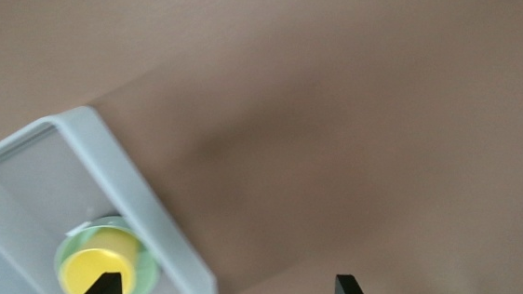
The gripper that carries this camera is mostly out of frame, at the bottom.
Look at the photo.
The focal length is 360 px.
Input: Estimate the distance between the fingertips and the yellow cup located at (111, 251). (in inches) Reply in plain English.
Output: From the fingertips, the distance to the yellow cup located at (111, 251) comes to 11.1 inches.
